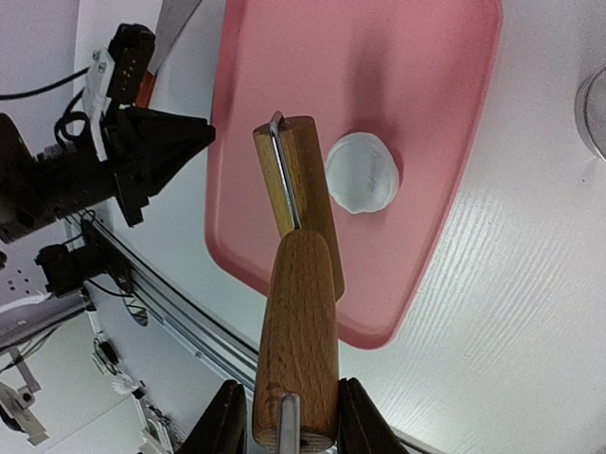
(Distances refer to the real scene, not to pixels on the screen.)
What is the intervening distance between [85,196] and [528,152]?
0.31m

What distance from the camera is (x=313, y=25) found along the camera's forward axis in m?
0.22

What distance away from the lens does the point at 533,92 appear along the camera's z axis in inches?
5.94

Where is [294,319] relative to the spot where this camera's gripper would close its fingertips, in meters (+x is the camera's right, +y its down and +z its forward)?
(-0.003, -0.022, 0.007)

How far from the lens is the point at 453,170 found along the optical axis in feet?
0.65

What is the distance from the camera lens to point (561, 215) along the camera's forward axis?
16.2 centimetres

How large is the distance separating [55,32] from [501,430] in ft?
2.88

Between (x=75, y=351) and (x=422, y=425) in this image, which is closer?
(x=422, y=425)

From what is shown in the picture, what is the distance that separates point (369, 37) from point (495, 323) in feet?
0.75

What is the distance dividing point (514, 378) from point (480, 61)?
0.792ft

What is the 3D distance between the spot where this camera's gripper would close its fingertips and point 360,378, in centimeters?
24.0

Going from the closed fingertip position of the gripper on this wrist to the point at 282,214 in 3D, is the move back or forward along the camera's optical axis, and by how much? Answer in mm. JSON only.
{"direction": "forward", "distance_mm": 59}

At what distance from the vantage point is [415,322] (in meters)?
0.25

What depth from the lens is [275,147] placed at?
0.14m

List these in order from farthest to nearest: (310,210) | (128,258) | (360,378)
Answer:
(128,258) → (360,378) → (310,210)

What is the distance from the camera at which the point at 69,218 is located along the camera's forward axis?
626 mm

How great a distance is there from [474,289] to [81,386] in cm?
186.7

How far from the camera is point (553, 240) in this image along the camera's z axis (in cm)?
16.9

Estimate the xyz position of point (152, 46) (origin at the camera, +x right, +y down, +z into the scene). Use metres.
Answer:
(-0.102, -0.129, 0.192)

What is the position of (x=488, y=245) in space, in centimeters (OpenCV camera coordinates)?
(13.2, 1.2, 19.8)

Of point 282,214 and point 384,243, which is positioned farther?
point 384,243

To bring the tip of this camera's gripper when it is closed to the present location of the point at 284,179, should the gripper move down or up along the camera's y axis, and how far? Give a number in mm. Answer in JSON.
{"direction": "up", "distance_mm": 73}

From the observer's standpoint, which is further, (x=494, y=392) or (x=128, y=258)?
(x=128, y=258)

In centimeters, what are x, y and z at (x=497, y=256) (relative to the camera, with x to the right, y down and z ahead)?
(13.9, 2.0, 19.6)

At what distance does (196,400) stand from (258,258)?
399 mm

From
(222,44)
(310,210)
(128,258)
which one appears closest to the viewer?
(310,210)

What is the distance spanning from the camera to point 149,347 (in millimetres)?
590
